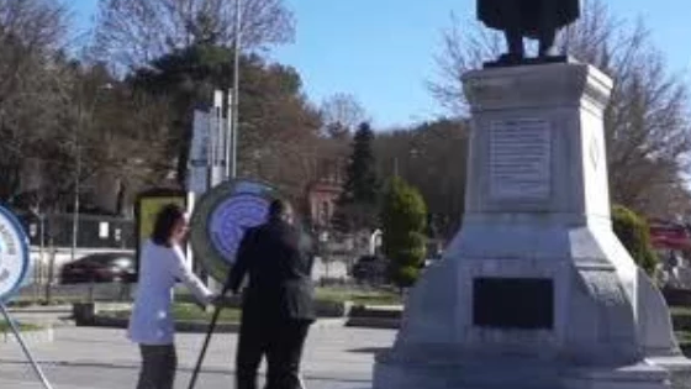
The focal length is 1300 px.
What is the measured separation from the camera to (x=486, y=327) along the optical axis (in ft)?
38.0

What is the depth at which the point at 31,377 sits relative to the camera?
14.4 m

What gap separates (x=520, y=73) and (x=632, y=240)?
1628cm

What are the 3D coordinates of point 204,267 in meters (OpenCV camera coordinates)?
(-1.26, 0.65, 11.61)

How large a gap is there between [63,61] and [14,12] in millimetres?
3092

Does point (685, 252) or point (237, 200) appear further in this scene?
point (685, 252)

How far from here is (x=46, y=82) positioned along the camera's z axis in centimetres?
5530

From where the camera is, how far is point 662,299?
12100mm

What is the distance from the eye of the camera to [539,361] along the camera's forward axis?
11.3m

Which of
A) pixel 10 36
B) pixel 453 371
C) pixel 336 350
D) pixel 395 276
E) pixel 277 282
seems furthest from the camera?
pixel 10 36

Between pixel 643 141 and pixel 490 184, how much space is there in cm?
3247

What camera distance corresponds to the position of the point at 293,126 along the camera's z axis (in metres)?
60.9

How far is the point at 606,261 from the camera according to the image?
37.7ft

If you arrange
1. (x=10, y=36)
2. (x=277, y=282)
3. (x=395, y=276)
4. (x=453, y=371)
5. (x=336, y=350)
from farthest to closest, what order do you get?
(x=10, y=36) > (x=395, y=276) > (x=336, y=350) > (x=453, y=371) > (x=277, y=282)

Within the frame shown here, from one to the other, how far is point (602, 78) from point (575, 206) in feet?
4.60

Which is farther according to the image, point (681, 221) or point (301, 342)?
point (681, 221)

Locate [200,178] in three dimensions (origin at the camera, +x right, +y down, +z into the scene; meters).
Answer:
(-3.58, -0.39, 32.06)

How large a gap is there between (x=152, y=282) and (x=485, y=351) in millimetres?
3290

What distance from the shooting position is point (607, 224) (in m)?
12.4

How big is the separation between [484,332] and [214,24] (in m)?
45.4

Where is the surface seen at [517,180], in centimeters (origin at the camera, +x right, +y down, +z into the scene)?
(155, -13, 1203)

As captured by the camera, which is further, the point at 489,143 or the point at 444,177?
the point at 444,177

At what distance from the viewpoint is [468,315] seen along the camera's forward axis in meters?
11.7
